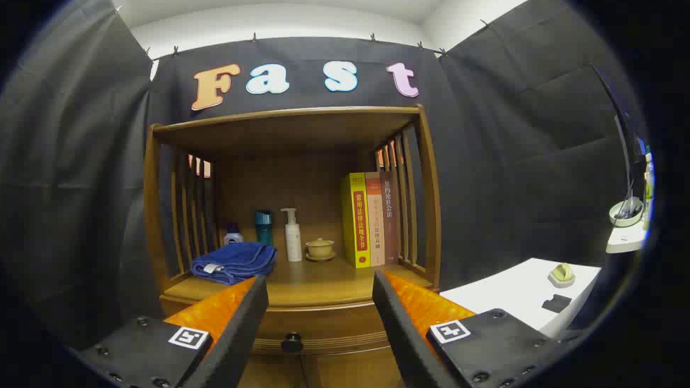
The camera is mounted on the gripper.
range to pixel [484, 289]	59 centimetres
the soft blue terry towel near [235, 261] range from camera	50 centimetres
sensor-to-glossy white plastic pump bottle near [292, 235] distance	74 centimetres
